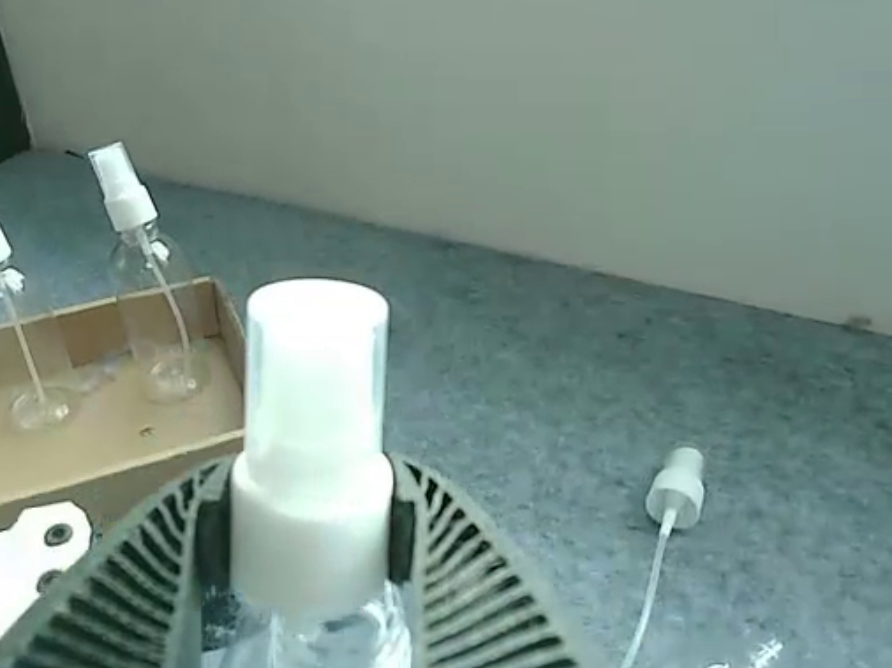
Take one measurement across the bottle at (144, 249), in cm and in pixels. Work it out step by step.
Actual size ≈ 14.7 cm
Edges: (116, 143), (186, 400)
Apparent size = √((186 − 116)² + (400 − 143)²) = 266 px
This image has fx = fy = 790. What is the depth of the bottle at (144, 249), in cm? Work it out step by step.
Distance from the camera = focal length × actual size ÷ apparent size = 790 × 14.7 ÷ 266 = 43.7 cm
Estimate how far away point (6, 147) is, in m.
0.785
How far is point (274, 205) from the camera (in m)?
0.650
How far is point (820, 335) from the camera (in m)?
0.460
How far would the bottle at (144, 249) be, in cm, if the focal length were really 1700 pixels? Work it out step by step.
Distance from the camera = focal length × actual size ÷ apparent size = 1700 × 14.7 ÷ 266 = 93.9 cm
